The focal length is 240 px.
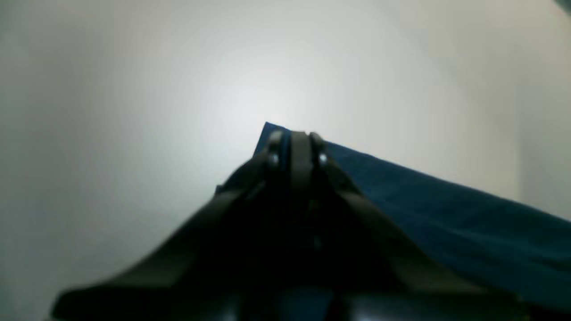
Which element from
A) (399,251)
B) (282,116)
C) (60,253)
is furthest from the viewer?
(282,116)

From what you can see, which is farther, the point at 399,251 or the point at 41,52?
the point at 41,52

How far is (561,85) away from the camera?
0.31 m

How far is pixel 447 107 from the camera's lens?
252 mm

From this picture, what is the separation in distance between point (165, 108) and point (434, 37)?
0.31m

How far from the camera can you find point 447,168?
22.1 cm

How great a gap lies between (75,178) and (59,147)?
0.03 metres

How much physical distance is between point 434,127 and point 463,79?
0.292ft

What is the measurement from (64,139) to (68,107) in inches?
1.03

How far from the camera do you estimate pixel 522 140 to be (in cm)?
25.5

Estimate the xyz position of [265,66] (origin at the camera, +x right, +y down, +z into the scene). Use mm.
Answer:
(-23, -89, 223)

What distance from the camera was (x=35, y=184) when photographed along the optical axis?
15.4 cm

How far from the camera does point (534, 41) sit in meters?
0.33

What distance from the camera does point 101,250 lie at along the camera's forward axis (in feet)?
0.49

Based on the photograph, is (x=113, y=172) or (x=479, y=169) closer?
(x=113, y=172)

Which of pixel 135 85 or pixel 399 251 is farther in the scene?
pixel 135 85

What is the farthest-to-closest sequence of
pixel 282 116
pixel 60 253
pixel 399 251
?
pixel 282 116 → pixel 60 253 → pixel 399 251

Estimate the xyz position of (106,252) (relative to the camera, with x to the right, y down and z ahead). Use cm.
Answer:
(-11.4, 5.6, 14.9)

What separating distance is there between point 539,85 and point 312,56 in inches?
11.74

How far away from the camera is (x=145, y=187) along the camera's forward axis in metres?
0.17

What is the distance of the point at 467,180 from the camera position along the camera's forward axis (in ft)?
0.72

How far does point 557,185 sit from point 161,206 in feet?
1.21

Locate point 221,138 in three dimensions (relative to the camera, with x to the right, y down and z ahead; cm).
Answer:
(-5.4, -1.9, 19.0)
